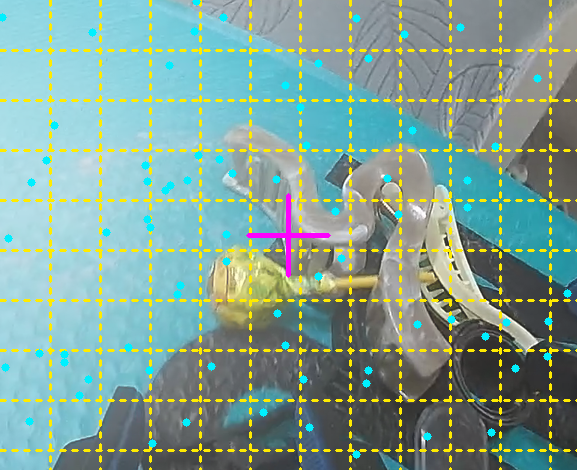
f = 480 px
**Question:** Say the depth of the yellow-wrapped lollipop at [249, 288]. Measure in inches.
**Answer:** 5.9

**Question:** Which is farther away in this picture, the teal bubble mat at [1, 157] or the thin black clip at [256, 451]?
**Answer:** teal bubble mat

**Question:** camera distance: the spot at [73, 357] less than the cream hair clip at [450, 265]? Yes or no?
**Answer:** Yes.

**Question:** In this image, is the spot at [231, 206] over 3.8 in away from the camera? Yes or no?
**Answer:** Yes.

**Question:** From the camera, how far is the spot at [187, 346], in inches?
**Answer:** 6.0

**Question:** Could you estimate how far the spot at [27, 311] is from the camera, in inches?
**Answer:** 5.6

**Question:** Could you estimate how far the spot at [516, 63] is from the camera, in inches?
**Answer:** 13.7

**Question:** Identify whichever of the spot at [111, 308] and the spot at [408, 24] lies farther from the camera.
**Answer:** spot at [408, 24]

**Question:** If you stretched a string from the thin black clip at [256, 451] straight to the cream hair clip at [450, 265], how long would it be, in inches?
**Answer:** 4.2

